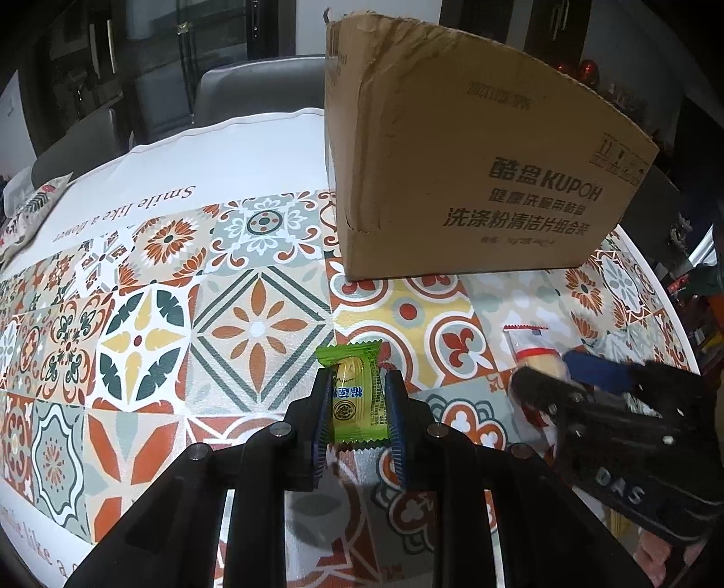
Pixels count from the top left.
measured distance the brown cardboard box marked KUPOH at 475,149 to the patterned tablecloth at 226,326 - 16.4 cm
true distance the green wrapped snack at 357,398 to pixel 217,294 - 11.8 cm
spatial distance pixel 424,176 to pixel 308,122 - 34.6 cm
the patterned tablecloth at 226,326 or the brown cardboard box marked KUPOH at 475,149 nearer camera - the brown cardboard box marked KUPOH
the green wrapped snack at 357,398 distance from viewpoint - 11.1 cm
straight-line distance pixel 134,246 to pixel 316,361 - 20.8 cm
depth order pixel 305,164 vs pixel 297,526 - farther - pixel 305,164
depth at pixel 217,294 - 16.7 cm
